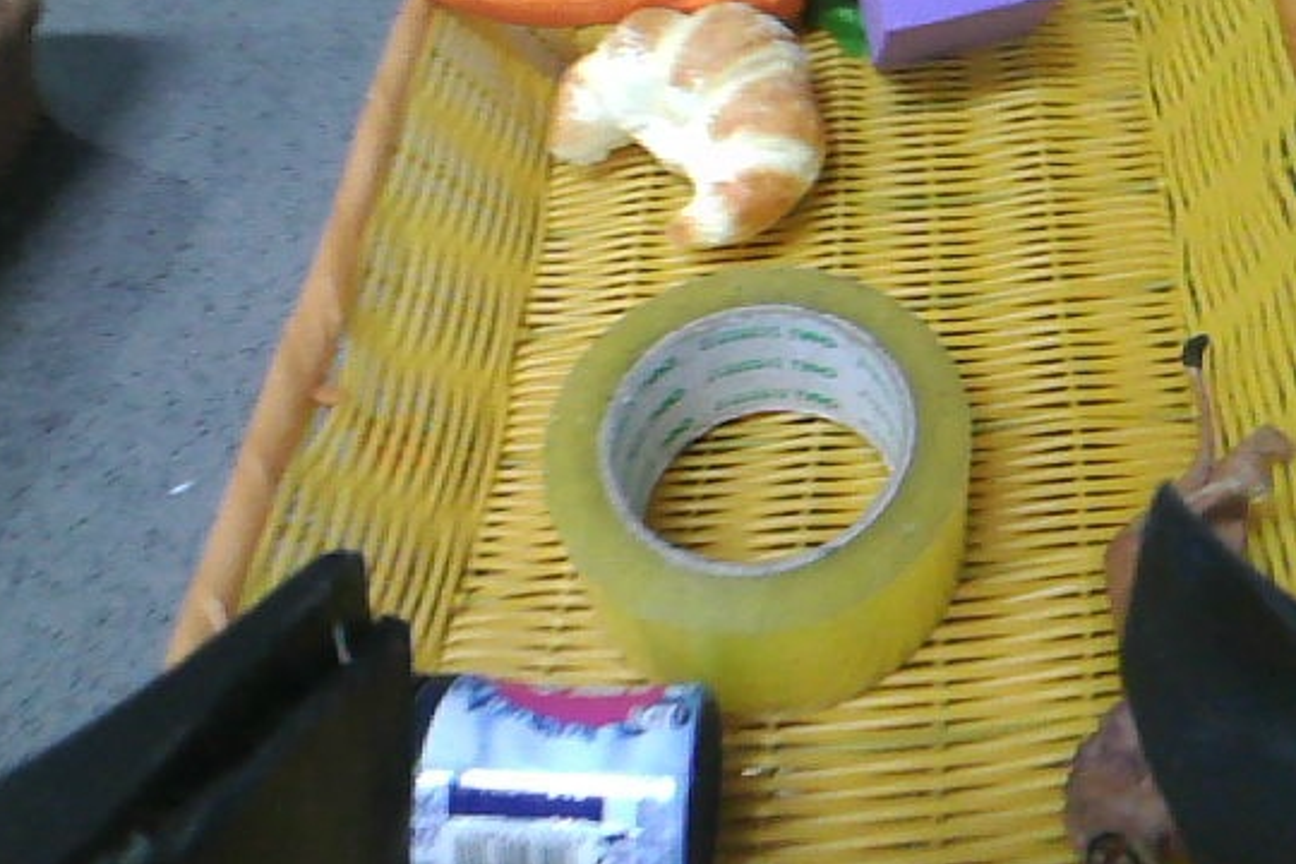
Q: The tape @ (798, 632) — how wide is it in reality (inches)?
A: Roughly 4.1 in
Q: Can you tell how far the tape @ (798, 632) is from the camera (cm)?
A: Roughly 27.0 cm
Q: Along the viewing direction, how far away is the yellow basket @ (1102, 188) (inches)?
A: Roughly 15.7 in
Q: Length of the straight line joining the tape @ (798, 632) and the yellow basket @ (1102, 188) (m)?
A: Roughly 0.203 m
